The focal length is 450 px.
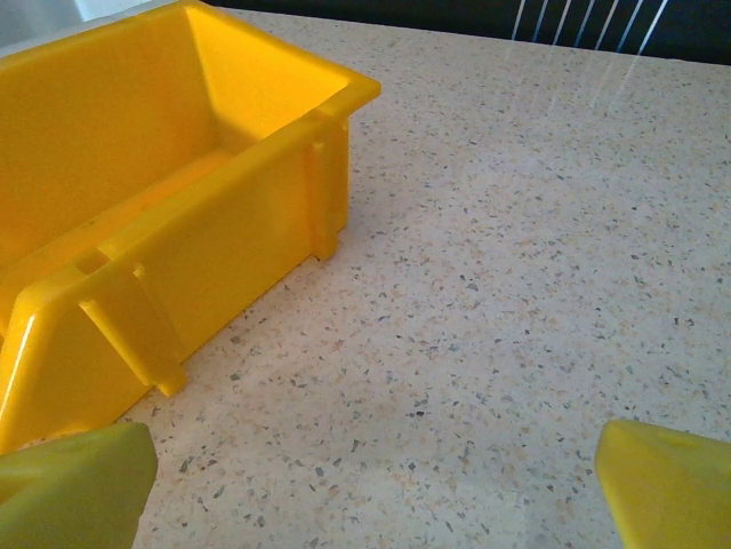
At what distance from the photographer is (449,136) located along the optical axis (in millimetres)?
289

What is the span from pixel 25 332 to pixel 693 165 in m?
0.35

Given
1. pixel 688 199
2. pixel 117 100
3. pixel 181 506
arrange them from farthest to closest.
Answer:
pixel 688 199 > pixel 117 100 > pixel 181 506

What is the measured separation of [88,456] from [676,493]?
3.78 inches

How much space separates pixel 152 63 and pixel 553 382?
234 millimetres

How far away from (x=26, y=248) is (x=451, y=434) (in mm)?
207

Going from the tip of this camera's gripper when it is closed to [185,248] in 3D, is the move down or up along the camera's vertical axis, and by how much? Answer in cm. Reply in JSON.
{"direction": "up", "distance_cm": 4.4}

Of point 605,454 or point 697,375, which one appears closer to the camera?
point 605,454

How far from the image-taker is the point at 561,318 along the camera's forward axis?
0.20m

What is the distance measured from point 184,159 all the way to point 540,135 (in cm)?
22.4

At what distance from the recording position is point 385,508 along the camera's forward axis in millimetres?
152

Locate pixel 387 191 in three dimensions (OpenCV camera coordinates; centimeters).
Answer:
(1.2, -4.9, 25.3)

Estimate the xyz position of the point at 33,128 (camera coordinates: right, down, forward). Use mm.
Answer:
(-139, -63, 185)

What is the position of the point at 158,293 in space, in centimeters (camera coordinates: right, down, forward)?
(-6.5, 0.4, 13.9)

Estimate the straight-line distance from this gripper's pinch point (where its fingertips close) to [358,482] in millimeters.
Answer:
74

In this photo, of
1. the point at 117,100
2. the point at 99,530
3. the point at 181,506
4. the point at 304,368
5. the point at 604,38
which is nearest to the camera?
the point at 99,530

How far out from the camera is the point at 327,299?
0.20m

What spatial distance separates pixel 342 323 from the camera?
7.78 inches

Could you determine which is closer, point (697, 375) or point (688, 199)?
point (697, 375)

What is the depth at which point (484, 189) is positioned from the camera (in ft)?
0.85

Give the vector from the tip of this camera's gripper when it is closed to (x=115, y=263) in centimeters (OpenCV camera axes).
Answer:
(-6.7, -3.9, 2.3)

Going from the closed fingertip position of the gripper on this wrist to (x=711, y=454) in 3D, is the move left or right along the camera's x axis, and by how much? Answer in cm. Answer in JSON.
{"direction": "right", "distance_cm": 5.5}

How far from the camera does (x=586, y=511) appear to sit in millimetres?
153

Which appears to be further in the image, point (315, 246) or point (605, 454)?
point (315, 246)

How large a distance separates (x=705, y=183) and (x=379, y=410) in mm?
249

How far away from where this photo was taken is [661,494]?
0.242 ft

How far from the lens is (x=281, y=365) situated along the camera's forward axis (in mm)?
184
